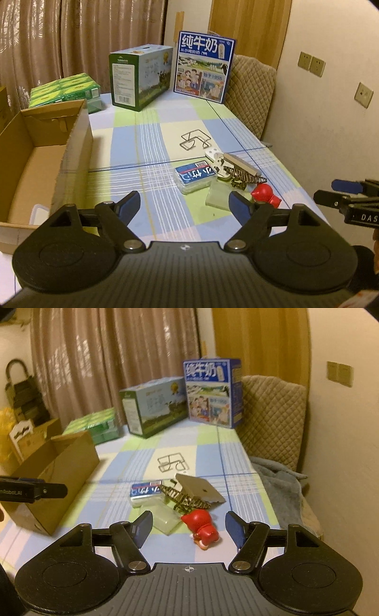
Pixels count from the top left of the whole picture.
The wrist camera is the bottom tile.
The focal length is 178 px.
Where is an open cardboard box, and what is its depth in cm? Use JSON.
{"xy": [59, 474], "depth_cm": 37.6}
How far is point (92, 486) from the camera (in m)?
0.478
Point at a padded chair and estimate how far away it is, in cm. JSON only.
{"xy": [270, 415], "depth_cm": 74.0}
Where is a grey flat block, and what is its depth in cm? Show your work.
Location: (201, 489)
Edges: (178, 482), (221, 494)
Span in pixels = √((221 − 178)² + (494 − 482)²) = 45 px
True span ≈ 9.9 cm
Distance = focal length × true span ÷ span in pixels = 178 × 9.9 ÷ 45 = 39.2 cm
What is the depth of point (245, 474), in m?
0.454
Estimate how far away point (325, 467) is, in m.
0.681
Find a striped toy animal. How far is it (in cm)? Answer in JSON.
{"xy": [185, 498], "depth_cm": 36.0}
